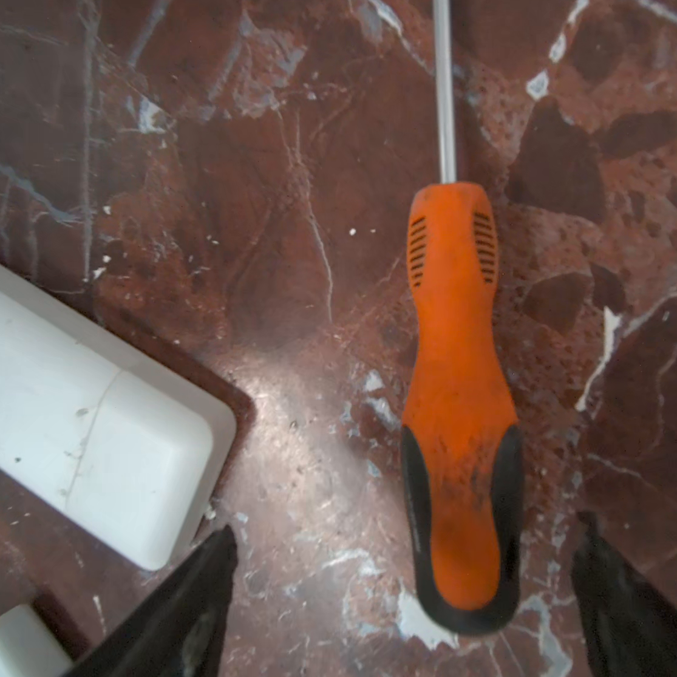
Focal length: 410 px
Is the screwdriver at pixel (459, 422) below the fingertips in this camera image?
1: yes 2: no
2: no
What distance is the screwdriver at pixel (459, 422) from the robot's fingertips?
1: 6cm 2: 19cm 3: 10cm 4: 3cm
4: 3cm
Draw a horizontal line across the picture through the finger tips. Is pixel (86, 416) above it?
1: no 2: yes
2: yes
